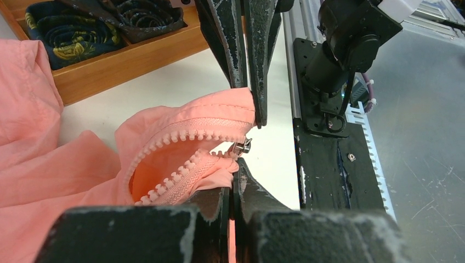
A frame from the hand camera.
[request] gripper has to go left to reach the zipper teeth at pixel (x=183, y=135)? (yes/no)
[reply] Yes.
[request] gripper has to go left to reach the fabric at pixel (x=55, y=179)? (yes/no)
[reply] Yes.
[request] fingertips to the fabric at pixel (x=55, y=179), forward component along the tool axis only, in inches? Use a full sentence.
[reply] Counting only the direction the gripper points, the fabric at pixel (x=55, y=179) is ahead of the jaw tips by 0.3 inches.
